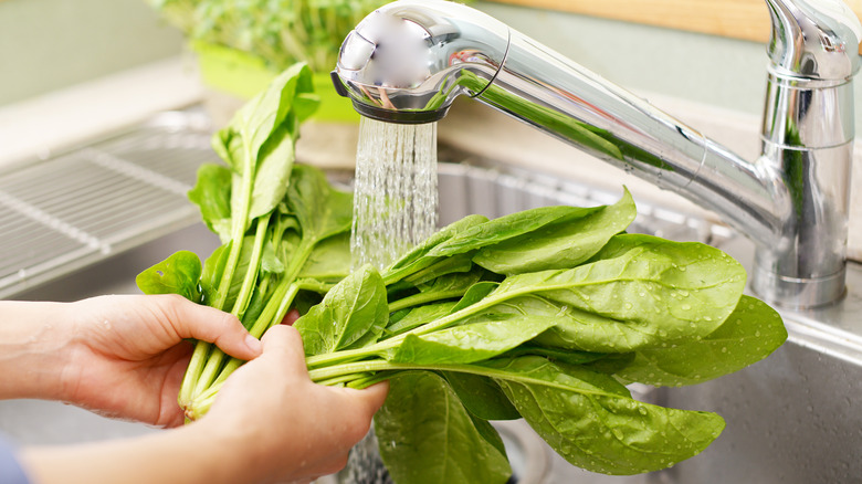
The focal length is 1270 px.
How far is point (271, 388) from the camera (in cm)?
53.0
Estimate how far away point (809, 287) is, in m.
0.667
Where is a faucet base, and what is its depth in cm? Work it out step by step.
Pixel: (798, 288)
Opposite edges: (750, 286), (845, 291)
Size in pixels = sqrt((845 - 750)^2 + (291 - 286)^2) = 95 px
Physical size ≈ 5.1 cm
Depth = focal length * physical size / size in pixels = 1270 * 5.1 / 95 = 68.2 cm
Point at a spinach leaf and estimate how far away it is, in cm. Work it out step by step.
Pixel: (601, 419)
Opposite edges: (489, 366), (698, 452)
Size in pixels = sqrt((698 - 489)^2 + (452 - 366)^2) = 226 px
Physical size ≈ 10.0 cm
Depth = focal length * physical size / size in pixels = 1270 * 10.0 / 226 = 56.2 cm
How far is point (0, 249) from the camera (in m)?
0.835
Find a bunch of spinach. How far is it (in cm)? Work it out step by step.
Pixel: (469, 313)
Opposite edges: (142, 273), (769, 353)
Size in pixels = sqrt((769 - 142)^2 + (353 - 273)^2) = 632 px
Physical size ≈ 29.3 cm
Depth = focal length * physical size / size in pixels = 1270 * 29.3 / 632 = 58.9 cm
